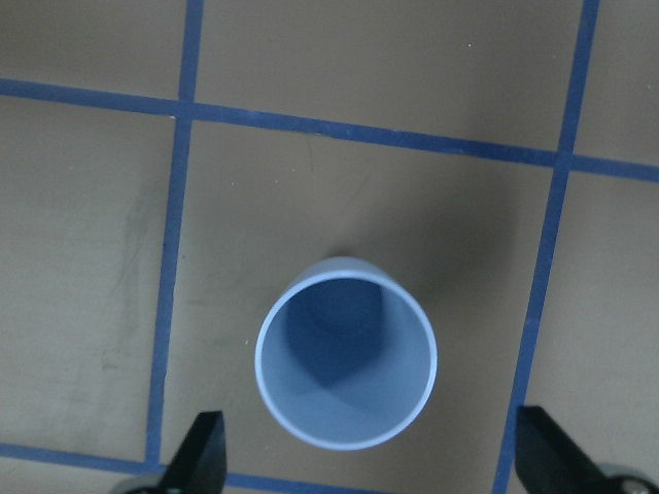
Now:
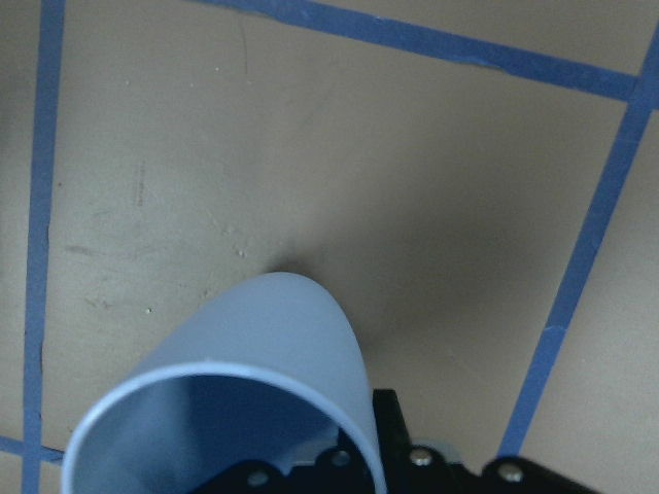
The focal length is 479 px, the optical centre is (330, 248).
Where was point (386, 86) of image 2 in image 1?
[403, 172]
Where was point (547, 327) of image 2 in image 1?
[526, 321]
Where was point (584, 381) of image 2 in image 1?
[559, 356]
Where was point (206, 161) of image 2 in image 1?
[287, 230]
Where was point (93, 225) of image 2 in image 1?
[206, 283]
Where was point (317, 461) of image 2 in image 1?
on the gripper
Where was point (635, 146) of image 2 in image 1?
[563, 194]
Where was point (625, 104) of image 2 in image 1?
[552, 168]
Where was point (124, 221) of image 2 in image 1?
[229, 278]
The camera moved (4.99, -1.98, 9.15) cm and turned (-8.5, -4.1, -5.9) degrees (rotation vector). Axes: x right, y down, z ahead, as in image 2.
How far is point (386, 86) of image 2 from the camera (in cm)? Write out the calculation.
In image 1: (403, 172)
Lens distortion: small
Without the rotation = (403, 172) rotated by (8.5, 4.1, 5.9) degrees = (453, 106)
Parallax in x = 453 - 386 = 67 px
Pixels from centre = 453 - 330 = 123 px
Depth = (focal length × move right - pixels from centre × move ahead) / parallax = (479 × 4.99 - 123 × 9.15) / 67 = (2390.21 - 1125.45) / 67 = 1264.76 / 67 = 18.9 cm
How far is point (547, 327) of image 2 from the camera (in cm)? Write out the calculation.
In image 1: (526, 321)
Lens distortion: small
Without the rotation = (526, 321) rotated by (8.5, 4.1, 5.9) degrees = (559, 272)
Parallax in y = 272 - 327 = -55 px
Pixels from centre = 272 - 248 = 24 px
Depth = (focal length × move down - pixels from centre × move ahead) / parallax = (479 × (-1.98) - 24 × 9.15) / (-55) = (-948.42 - 219.6) / (-55) = -1168.02 / (-55) = 21.2 cm
